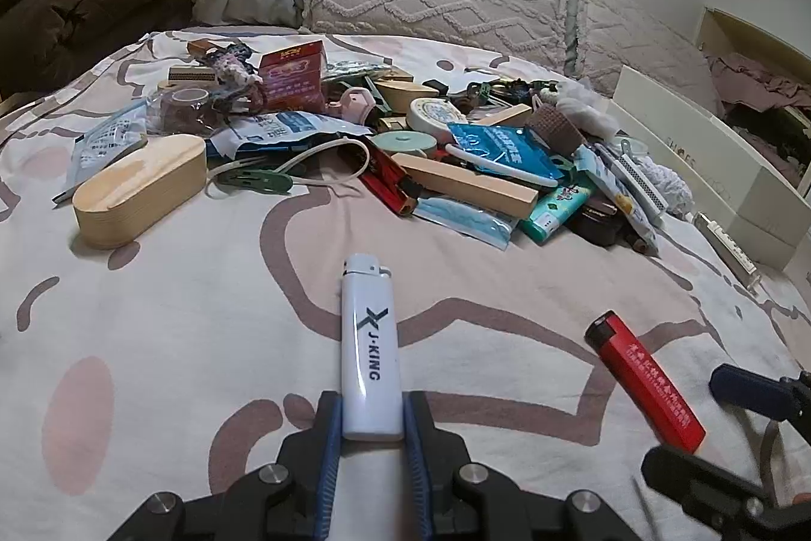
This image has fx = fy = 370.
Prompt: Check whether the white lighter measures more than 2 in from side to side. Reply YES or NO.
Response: NO

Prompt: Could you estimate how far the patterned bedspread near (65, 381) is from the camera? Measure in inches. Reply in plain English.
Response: In camera coordinates, the patterned bedspread has a depth of 3.8 in.

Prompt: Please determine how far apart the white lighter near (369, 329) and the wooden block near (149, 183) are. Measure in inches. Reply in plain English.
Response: As the crow flies, the white lighter near (369, 329) to the wooden block near (149, 183) is 4.9 in.

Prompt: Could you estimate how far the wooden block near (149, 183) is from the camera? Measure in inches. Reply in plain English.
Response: Along the camera's viewing axis, the wooden block near (149, 183) is 5.7 in out.

